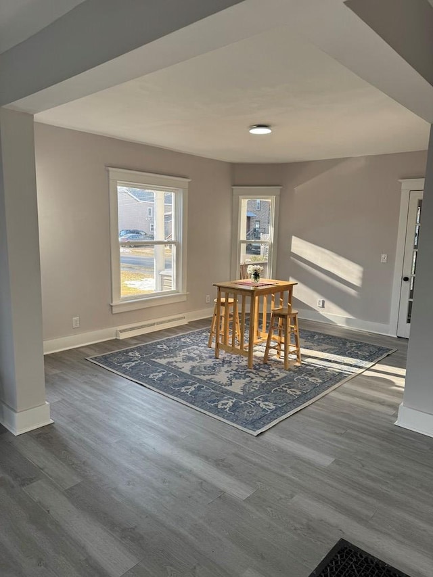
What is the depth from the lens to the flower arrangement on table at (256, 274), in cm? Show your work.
Edges: (255, 264), (255, 282)
Physical size across the line of sight ≈ 20.9 cm
Size in the image = 282 − 264 = 18 px
Focal length ≈ 400 px
Distance from the camera = focal length × physical size ÷ size in the image = 400 × 20.9 ÷ 18 = 464.4 cm
